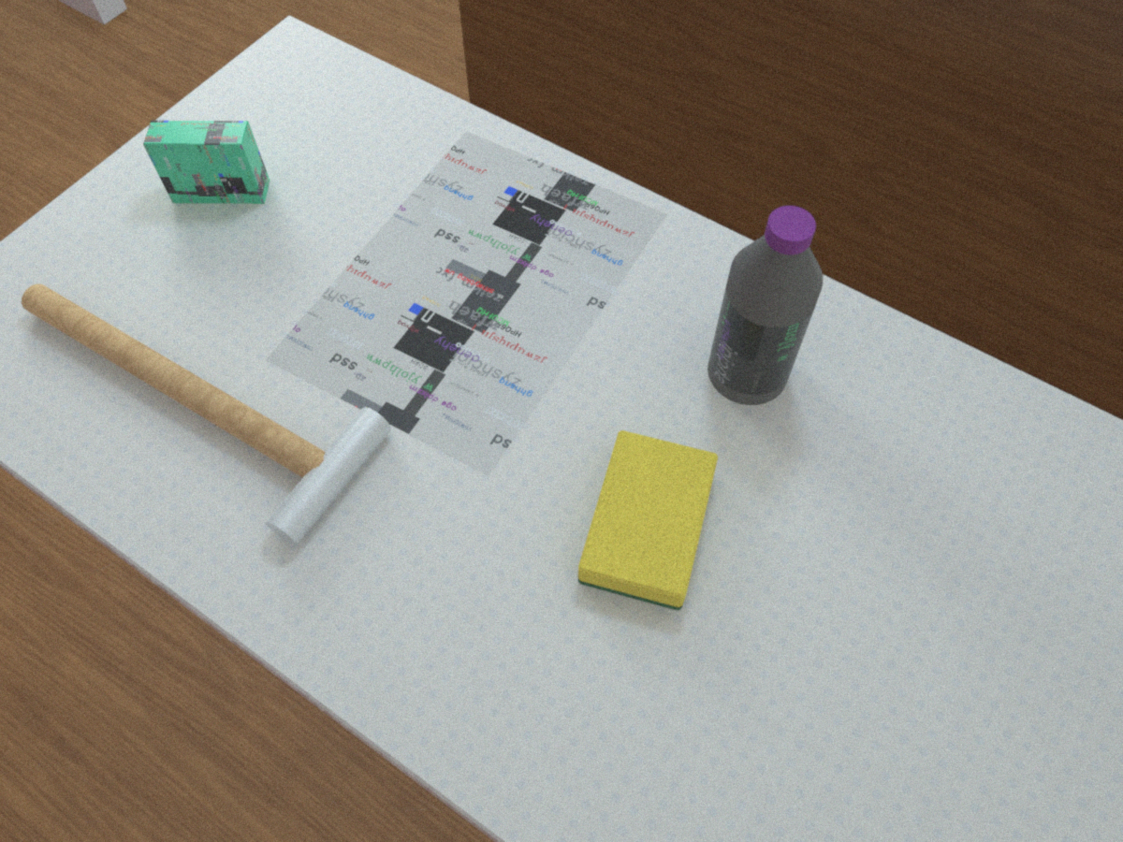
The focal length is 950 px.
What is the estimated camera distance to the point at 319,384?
748 millimetres

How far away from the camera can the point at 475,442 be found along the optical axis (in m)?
0.721

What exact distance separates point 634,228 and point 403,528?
33.4cm

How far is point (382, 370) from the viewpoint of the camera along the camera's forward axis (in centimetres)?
75.5

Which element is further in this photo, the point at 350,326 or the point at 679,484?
the point at 350,326

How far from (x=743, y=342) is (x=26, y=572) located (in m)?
1.265

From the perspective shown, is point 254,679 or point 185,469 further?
point 254,679

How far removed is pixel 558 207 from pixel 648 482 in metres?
0.294

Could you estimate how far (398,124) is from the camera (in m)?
0.895

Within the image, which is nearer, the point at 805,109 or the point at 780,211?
the point at 780,211

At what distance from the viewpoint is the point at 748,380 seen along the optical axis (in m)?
0.708

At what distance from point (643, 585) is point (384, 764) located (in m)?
0.828

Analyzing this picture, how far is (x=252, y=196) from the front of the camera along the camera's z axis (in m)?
0.837

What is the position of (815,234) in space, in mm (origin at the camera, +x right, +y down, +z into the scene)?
(311, -228, 1165)

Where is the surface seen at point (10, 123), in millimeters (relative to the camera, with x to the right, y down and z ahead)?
(-1133, -613, 1958)

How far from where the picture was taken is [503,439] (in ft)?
2.370

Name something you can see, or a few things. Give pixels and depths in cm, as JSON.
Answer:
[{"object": "box", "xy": [208, 161], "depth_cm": 80.1}, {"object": "bottle", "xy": [765, 310], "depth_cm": 63.6}]

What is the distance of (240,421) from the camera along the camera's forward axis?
0.702 m
